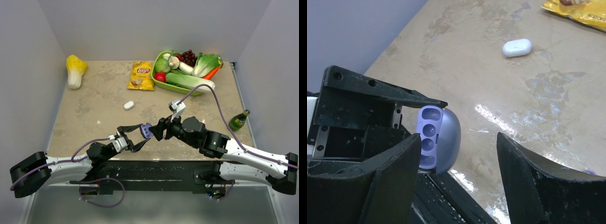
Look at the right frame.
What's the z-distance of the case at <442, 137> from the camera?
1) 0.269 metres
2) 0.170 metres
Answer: 2
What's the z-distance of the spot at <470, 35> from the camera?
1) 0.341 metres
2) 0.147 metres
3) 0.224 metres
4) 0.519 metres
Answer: 4
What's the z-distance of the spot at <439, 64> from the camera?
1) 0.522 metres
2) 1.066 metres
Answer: 1
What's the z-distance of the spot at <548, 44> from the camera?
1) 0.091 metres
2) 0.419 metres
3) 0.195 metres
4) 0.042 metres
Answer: 2
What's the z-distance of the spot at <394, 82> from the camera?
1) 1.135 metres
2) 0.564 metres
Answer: 2
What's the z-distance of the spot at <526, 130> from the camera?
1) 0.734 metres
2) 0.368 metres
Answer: 2
